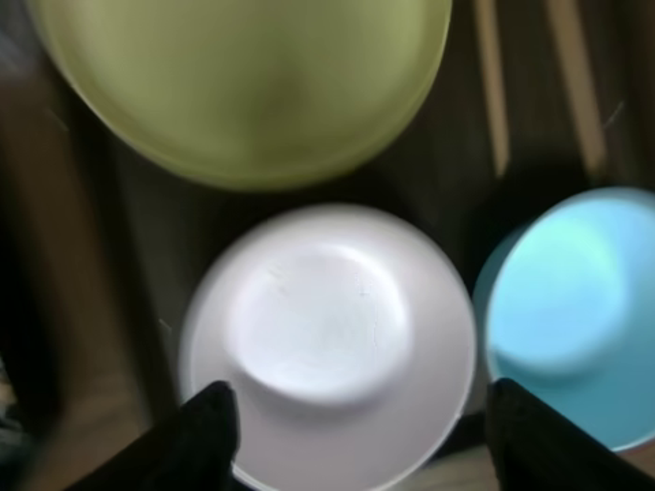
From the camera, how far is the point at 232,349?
About 0.215 meters.
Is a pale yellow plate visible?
Yes.
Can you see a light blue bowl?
Yes.
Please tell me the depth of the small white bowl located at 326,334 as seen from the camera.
About 0.221 meters.
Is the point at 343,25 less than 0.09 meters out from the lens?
No.
